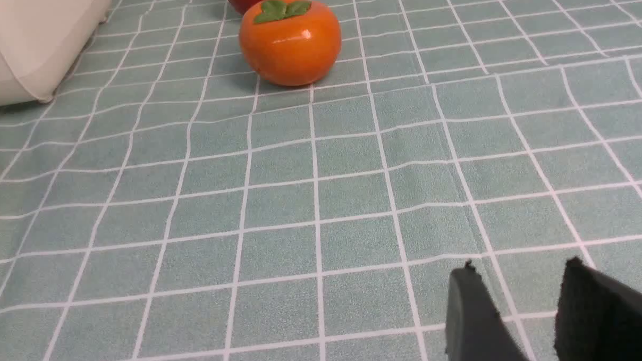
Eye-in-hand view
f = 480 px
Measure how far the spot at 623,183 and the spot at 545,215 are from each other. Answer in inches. 2.2 in
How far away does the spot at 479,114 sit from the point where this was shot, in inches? 14.0 in
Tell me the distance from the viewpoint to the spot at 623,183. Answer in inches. 11.4 in
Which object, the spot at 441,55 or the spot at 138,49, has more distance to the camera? the spot at 138,49
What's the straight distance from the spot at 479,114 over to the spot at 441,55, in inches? 3.8 in
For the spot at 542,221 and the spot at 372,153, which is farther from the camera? the spot at 372,153
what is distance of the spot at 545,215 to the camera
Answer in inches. 11.0 in
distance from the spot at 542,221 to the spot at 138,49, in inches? 17.1 in
